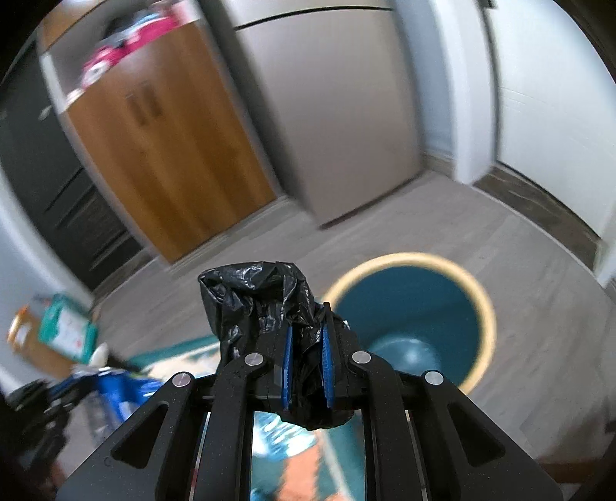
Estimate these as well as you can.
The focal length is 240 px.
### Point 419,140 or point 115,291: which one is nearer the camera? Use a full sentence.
Measured from the camera, the closer of point 419,140 and point 115,291 is point 419,140.

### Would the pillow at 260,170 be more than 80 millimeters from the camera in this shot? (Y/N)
This photo doesn't show any pillow.

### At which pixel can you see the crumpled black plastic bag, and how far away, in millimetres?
262,301, 130 millimeters

